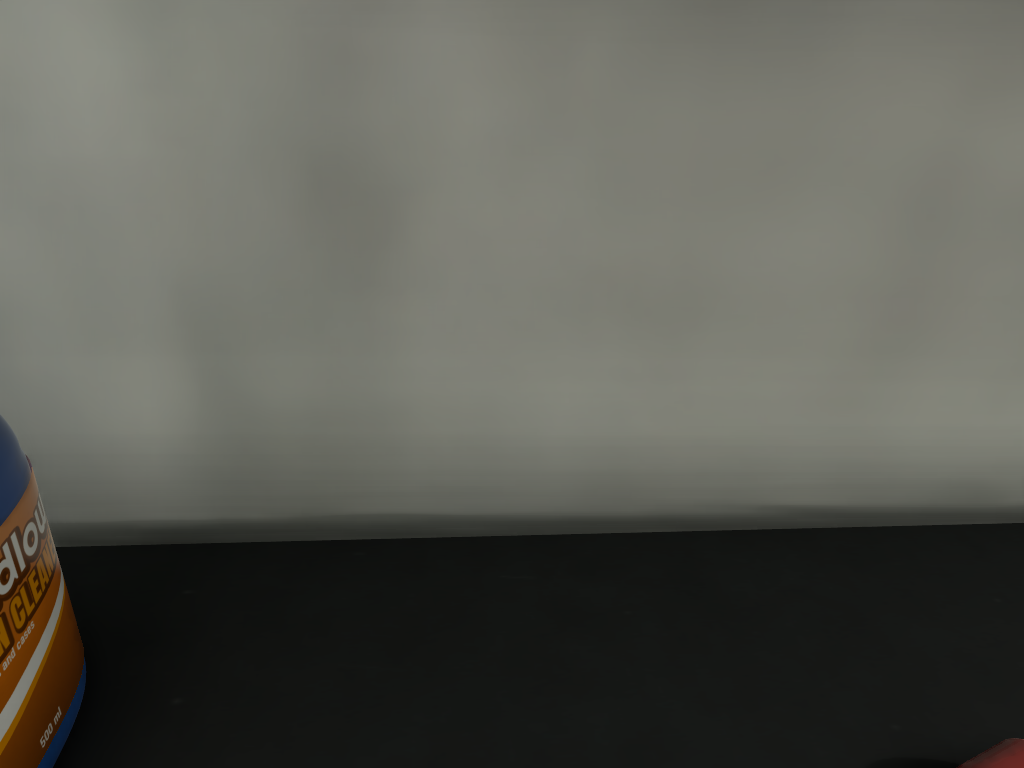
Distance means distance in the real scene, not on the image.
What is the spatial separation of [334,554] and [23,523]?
11.4 cm

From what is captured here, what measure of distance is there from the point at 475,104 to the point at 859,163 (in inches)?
5.36

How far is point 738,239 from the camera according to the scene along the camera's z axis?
26.2 centimetres

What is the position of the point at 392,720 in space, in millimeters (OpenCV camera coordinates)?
(-34, 96, 207)

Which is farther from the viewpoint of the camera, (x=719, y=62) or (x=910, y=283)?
(x=910, y=283)

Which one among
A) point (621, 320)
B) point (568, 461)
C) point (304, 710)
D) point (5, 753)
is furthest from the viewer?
point (568, 461)

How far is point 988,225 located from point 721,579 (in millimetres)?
165

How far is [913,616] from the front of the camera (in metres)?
0.255

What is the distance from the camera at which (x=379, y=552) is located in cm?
27.2

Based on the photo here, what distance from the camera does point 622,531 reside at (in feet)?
1.034

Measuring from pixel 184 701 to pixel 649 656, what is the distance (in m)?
0.141

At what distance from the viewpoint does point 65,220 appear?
0.772 ft

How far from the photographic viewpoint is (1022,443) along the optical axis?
0.316 meters

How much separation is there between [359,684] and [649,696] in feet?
0.287

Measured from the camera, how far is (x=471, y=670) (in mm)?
224

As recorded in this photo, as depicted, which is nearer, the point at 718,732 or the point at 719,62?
the point at 718,732

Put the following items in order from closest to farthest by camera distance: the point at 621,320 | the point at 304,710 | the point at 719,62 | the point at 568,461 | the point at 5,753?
the point at 5,753 → the point at 304,710 → the point at 719,62 → the point at 621,320 → the point at 568,461

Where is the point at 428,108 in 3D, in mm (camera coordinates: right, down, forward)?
(-27, -88, 232)

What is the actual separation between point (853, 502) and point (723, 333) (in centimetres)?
11.0

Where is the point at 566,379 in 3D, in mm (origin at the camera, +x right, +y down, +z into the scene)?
(21, -2, 280)

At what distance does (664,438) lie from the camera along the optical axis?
29.6 centimetres

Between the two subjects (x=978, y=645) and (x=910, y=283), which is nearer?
(x=978, y=645)

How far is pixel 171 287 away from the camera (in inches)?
9.78
